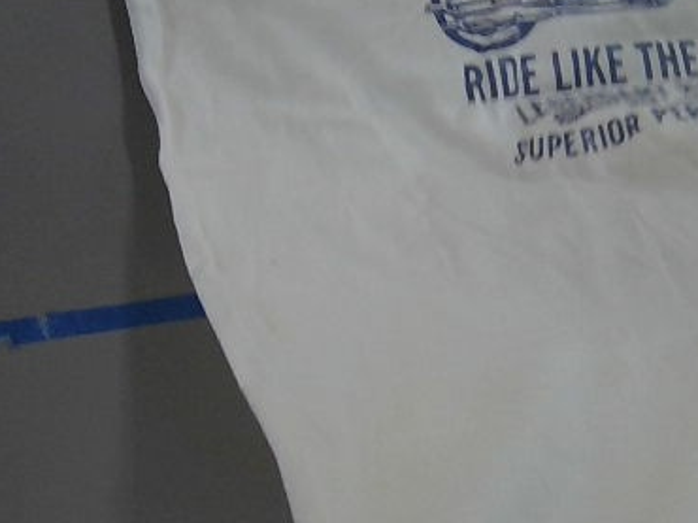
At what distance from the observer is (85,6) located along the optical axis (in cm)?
34.2

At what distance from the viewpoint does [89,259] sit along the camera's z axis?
1.134 ft

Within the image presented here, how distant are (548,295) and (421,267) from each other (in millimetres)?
52

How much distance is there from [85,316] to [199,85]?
101mm

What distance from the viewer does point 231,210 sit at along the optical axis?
1.116 feet

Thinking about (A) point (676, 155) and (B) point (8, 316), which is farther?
(A) point (676, 155)

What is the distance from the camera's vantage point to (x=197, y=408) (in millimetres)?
346

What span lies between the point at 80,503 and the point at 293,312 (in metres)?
0.114

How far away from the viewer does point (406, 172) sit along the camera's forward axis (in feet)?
1.175

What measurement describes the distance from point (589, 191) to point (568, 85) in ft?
0.149

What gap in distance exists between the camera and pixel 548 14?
1.252 feet

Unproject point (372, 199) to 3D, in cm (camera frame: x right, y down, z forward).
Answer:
(0.9, -2.5, 35.2)

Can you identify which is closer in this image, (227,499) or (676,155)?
(227,499)

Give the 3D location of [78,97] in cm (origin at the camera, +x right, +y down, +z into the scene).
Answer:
(-10.6, -6.4, 34.2)

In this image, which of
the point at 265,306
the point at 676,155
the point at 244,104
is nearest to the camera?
the point at 265,306

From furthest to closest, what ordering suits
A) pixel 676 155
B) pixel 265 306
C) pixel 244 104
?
pixel 676 155 > pixel 244 104 > pixel 265 306

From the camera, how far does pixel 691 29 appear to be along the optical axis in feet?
1.302

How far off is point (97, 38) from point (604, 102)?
8.24 inches

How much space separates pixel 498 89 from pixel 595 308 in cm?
9.8

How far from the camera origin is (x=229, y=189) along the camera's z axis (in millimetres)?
343

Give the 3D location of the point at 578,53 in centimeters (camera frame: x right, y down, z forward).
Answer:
(9.6, -8.7, 38.1)

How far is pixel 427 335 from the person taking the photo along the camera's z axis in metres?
0.336

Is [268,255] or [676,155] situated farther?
[676,155]
